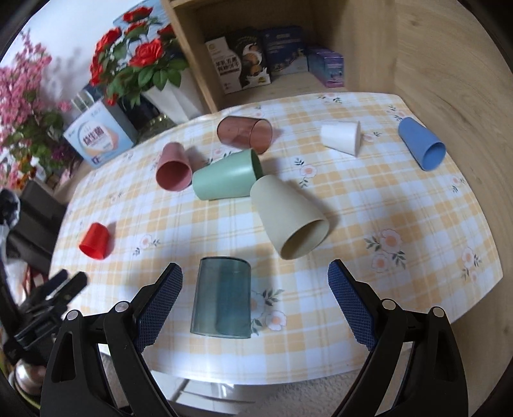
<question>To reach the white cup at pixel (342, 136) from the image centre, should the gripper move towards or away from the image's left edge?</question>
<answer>away from</answer>
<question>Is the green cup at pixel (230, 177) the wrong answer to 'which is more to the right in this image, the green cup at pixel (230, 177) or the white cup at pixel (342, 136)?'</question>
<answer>yes</answer>
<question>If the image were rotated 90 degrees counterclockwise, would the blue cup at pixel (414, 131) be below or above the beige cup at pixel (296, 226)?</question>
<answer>above</answer>
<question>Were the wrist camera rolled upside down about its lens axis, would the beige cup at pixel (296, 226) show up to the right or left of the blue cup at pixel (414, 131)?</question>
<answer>right</answer>
